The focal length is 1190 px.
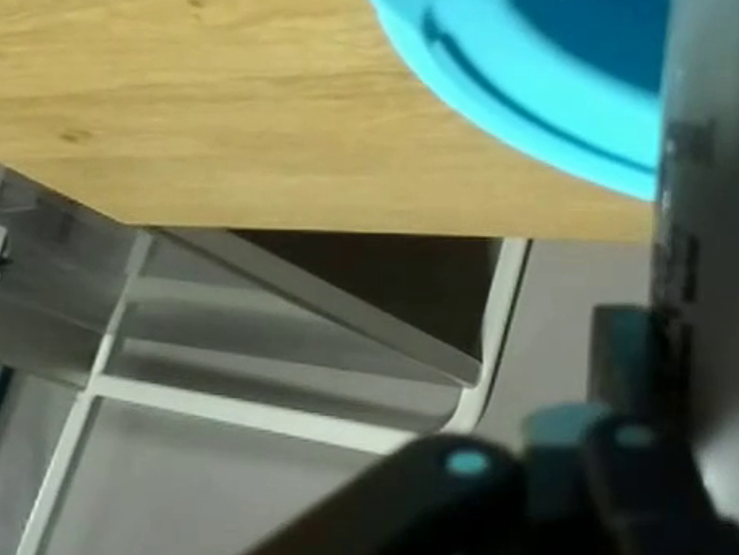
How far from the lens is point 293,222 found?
1.837 ft

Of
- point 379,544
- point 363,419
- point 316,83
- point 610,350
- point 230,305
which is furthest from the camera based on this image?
point 230,305

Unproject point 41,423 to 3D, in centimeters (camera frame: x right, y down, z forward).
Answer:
(-36.2, 16.2, 135.4)

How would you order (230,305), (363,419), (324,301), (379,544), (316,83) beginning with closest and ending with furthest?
(379,544) → (316,83) → (324,301) → (363,419) → (230,305)

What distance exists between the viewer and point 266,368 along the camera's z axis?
109.7 cm

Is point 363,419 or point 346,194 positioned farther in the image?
point 363,419

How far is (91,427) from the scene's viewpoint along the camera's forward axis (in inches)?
49.74

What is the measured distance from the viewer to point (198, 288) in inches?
45.65

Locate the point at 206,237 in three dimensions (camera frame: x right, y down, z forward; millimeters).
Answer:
(-98, -25, 731)

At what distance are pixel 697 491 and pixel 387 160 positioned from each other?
1.095ft

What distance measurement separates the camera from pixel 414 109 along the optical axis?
384 mm

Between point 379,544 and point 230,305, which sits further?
point 230,305

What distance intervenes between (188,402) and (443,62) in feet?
3.281

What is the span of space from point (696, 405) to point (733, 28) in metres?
0.048

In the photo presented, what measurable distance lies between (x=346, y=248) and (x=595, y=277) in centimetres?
19.3

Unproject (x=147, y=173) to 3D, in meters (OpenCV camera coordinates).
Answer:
(-0.101, -0.048, 0.559)

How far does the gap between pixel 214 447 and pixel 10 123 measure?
2.036 ft

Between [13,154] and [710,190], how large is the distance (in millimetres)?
502

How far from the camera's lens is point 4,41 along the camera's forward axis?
1.462 ft

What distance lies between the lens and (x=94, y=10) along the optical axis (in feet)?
1.286

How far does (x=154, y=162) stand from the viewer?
540 mm

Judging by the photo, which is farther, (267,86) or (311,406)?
(311,406)

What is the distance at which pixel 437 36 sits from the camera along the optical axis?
6.44 inches
